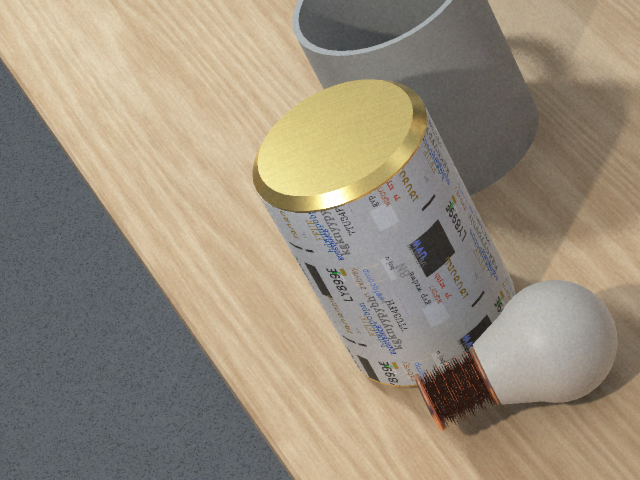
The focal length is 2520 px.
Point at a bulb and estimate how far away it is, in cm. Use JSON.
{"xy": [529, 354], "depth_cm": 96.0}
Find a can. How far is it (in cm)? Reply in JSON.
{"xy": [382, 228], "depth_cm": 96.9}
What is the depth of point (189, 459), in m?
2.027
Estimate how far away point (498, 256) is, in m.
1.029
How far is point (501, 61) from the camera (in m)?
1.090
